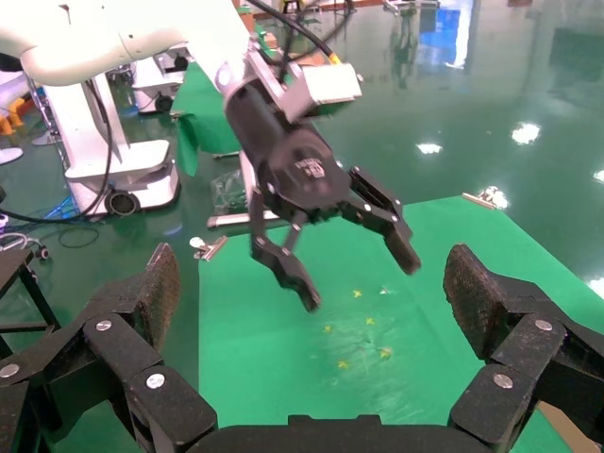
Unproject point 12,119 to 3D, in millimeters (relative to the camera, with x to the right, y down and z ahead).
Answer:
(-2741, -1017, 3751)

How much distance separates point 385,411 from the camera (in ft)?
1.568

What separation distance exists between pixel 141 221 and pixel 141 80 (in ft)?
7.855

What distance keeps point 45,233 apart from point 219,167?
1.122m

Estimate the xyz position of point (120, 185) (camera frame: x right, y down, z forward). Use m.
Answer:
(-1.004, -0.227, 2.224)

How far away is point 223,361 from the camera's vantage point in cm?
54.3

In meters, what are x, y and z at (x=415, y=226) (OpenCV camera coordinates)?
(0.215, 0.001, 0.792)

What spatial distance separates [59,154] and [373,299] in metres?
3.023

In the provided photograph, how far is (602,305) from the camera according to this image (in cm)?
61.1

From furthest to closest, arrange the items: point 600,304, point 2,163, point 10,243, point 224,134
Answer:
point 2,163, point 10,243, point 224,134, point 600,304

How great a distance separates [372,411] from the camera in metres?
0.478

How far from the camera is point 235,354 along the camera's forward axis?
1.810 feet

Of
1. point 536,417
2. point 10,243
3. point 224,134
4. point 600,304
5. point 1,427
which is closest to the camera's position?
point 1,427

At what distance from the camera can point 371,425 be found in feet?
0.229

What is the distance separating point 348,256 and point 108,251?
1.665 metres

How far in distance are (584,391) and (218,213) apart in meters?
2.258

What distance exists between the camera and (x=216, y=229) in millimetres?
2156

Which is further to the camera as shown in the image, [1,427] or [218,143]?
[218,143]

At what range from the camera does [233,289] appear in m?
0.661

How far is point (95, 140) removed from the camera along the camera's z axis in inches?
81.59

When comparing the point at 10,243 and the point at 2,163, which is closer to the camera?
the point at 10,243

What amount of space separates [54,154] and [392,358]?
3.332 metres
